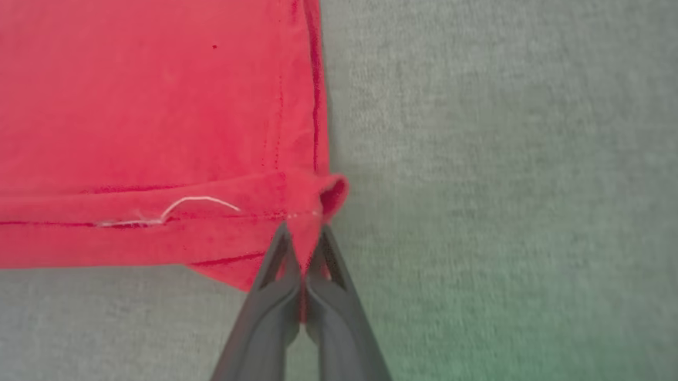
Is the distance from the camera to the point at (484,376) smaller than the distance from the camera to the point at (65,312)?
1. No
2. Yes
2. Yes
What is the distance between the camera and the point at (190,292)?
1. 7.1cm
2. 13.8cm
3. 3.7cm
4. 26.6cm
2. 13.8cm
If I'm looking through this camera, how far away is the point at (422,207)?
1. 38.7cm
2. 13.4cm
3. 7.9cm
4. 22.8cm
2. 13.4cm
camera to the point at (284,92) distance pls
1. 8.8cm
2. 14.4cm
2. 14.4cm
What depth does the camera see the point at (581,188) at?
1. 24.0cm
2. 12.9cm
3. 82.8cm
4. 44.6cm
2. 12.9cm
